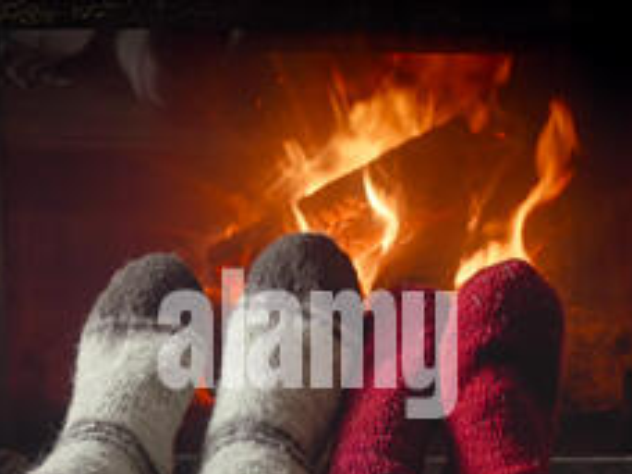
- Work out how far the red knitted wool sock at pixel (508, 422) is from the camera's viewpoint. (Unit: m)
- 1.1 metres
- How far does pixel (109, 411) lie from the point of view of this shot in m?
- 1.1 metres
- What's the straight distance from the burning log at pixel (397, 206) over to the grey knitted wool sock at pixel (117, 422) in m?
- 0.5 metres
